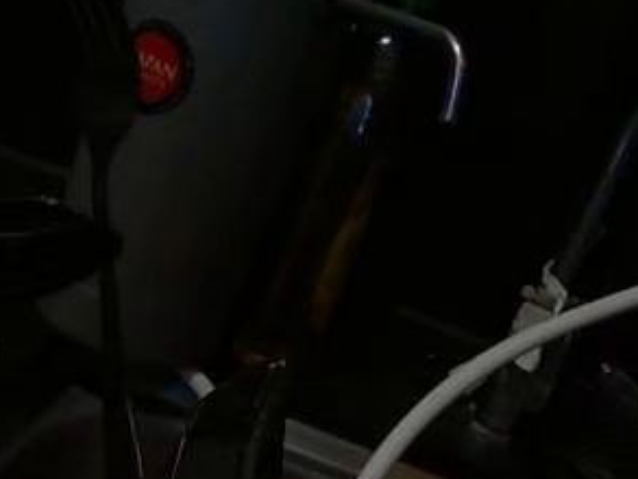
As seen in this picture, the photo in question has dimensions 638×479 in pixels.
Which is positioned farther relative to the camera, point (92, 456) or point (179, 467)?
point (92, 456)

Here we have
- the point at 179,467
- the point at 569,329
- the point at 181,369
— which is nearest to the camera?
the point at 179,467

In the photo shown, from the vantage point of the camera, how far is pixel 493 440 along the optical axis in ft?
1.902

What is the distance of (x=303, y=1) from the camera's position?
0.454 m

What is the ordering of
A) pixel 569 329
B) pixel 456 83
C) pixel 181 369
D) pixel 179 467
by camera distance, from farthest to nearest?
pixel 181 369 → pixel 569 329 → pixel 456 83 → pixel 179 467

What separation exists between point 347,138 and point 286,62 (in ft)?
0.257

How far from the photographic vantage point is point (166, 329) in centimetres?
50.1

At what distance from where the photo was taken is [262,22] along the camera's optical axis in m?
0.453

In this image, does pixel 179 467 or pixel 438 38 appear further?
pixel 438 38

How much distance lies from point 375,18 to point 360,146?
4.33 inches

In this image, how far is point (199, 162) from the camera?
470 millimetres

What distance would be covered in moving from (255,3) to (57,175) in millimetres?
253

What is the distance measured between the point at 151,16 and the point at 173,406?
0.725ft

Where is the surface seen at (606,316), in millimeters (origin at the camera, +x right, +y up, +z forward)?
(148, -39, 449)

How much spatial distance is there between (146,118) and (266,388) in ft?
1.263

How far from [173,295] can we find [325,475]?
0.471 ft

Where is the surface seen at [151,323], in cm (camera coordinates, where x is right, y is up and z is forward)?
(-9.2, -4.6, 49.6)

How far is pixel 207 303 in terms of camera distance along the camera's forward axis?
1.672 feet

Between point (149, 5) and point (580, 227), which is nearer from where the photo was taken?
point (149, 5)

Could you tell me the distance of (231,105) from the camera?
0.463m

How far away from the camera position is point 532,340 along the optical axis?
1.463ft

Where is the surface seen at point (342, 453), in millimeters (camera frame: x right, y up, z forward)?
(15, -130, 538)

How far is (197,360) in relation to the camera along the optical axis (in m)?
0.528
